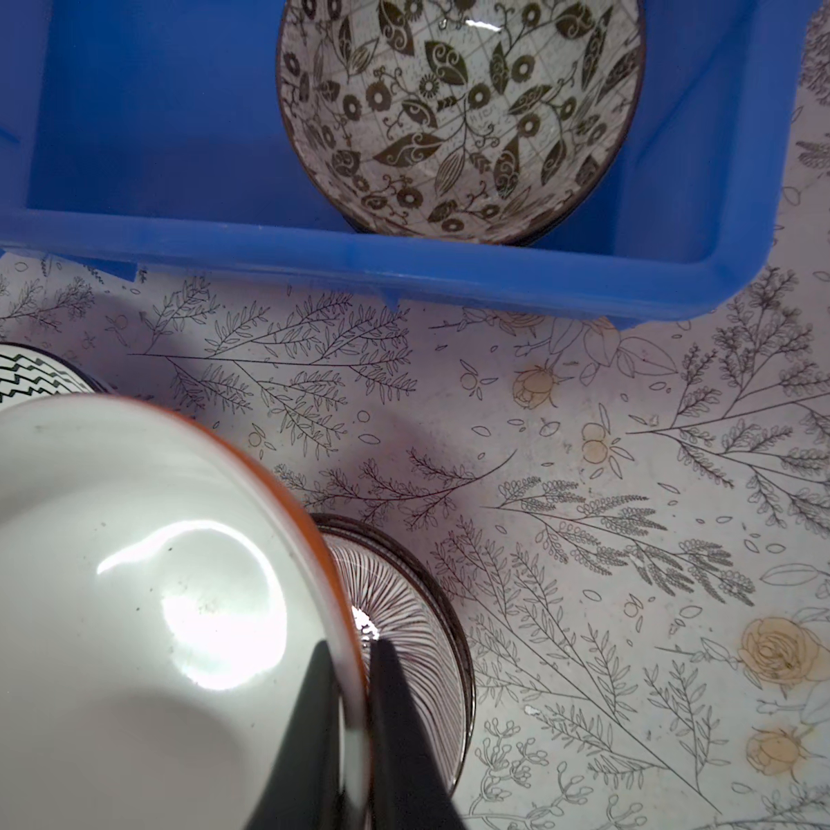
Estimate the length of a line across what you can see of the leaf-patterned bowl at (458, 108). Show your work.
Real size ≈ 11.0 cm
Edges: (284, 121), (629, 121)
Size in pixels = 629 - 284 = 345 px
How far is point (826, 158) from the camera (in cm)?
19.4
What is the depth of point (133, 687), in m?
0.134
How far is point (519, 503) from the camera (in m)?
0.222
